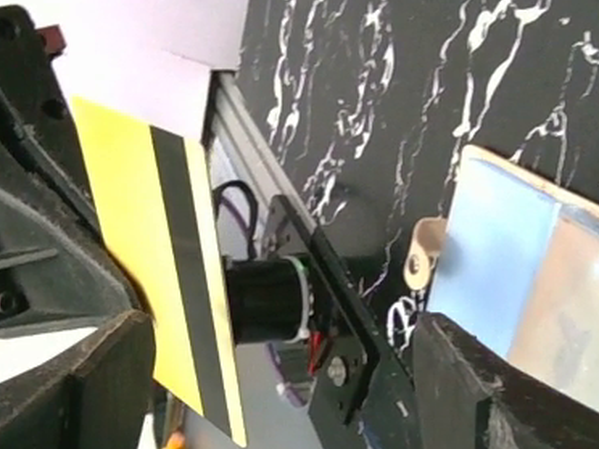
Comparing the card near (163, 271) with the spot at pixel (177, 21), the nearer to the camera is the card near (163, 271).
Between the sleeve near (585, 303) and the spot at pixel (353, 388), the one lying at greater depth is the spot at pixel (353, 388).
For the spot at pixel (443, 317) versus the spot at pixel (171, 263), closer to the camera is the spot at pixel (443, 317).
Looking at the spot at pixel (588, 195) and the spot at pixel (50, 227), the one further back is the spot at pixel (588, 195).
